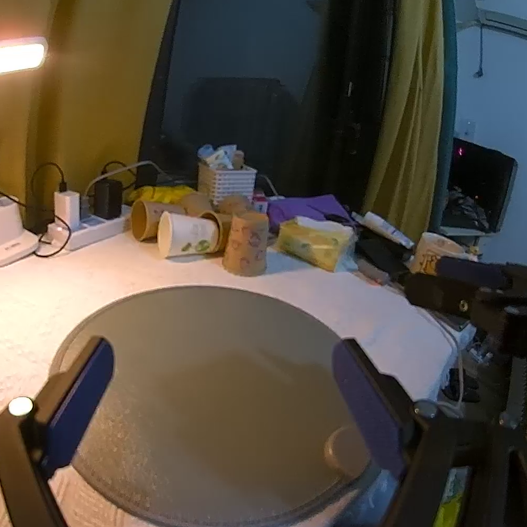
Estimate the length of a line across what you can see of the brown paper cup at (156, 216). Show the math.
Actual size ~ 6.0 cm
Edge pixels: (154, 237), (159, 202)
Apparent size = sqrt((159 - 154)**2 + (237 - 202)**2) = 35 px
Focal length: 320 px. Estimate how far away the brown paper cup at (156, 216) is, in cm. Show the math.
Depth = focal length * actual size / apparent size = 320 * 6.0 / 35 = 54.9 cm
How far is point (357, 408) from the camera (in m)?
0.09
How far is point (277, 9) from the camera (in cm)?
76.4
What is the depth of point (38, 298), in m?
0.35
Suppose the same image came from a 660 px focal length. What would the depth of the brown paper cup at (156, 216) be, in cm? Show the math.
Depth = focal length * actual size / apparent size = 660 * 6.0 / 35 = 113.1 cm
